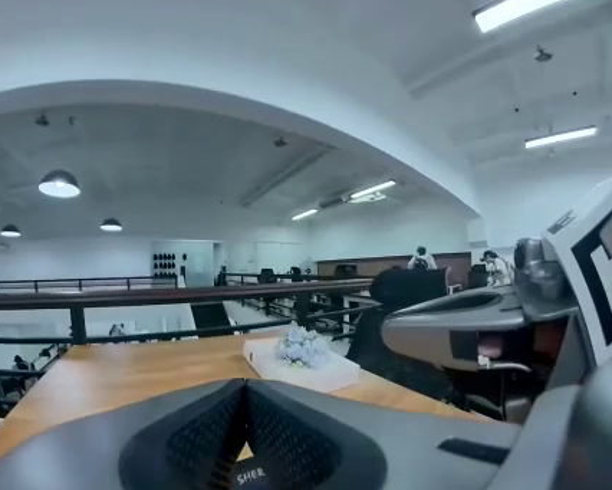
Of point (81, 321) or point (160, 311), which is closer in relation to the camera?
point (81, 321)

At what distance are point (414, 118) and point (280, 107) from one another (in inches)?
88.65

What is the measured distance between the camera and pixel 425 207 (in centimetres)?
459.5

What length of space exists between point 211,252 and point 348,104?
4.702m

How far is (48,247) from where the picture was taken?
112.02 inches

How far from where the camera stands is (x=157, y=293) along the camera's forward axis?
0.825 meters

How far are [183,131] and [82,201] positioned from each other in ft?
10.279

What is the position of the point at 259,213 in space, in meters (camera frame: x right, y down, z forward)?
(-1.204, -0.856, 5.682)

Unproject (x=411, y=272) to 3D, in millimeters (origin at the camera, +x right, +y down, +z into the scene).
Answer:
(417, 98, 854)

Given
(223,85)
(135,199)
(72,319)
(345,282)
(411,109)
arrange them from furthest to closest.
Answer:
(135,199) → (411,109) → (345,282) → (223,85) → (72,319)

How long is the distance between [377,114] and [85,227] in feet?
19.003

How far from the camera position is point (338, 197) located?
222.86 inches

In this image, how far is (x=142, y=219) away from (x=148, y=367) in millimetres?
5009

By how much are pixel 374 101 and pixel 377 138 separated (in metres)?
0.517

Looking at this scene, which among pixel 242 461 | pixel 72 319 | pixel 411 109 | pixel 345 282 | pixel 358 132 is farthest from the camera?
pixel 411 109

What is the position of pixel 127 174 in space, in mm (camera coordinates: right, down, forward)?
(-3261, -1485, 3178)

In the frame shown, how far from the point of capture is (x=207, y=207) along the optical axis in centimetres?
509.0

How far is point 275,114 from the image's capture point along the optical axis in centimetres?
140.9

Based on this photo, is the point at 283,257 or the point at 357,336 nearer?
the point at 357,336

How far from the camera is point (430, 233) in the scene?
4.504 m

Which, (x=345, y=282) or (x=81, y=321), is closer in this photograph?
(x=81, y=321)

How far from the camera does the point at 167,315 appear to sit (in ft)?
14.476

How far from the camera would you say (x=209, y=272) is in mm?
5314
